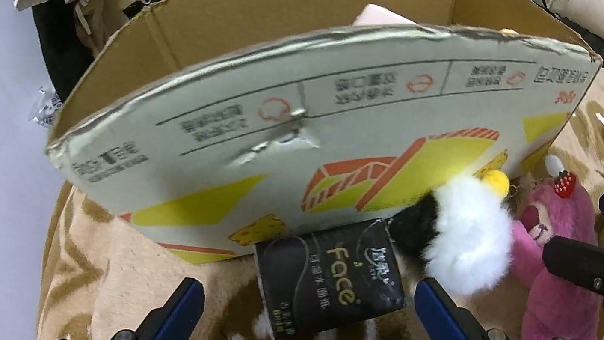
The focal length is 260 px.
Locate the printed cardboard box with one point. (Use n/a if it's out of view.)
(322, 132)

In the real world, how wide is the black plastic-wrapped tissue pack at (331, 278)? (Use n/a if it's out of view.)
4.4cm

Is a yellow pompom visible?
yes

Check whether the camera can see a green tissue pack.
no

